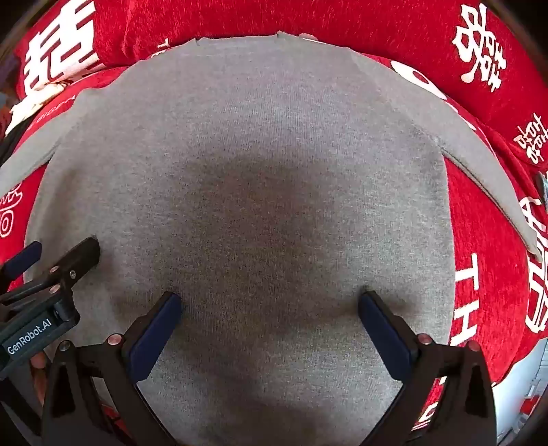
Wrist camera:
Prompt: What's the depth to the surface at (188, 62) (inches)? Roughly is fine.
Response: 8 in

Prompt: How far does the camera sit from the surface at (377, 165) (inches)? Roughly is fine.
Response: 6 in

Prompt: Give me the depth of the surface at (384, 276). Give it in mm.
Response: 134 mm

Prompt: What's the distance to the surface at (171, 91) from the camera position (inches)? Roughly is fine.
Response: 7 in

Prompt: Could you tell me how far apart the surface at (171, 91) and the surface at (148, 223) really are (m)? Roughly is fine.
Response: 0.16 m

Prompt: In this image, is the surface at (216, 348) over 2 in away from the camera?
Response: Yep

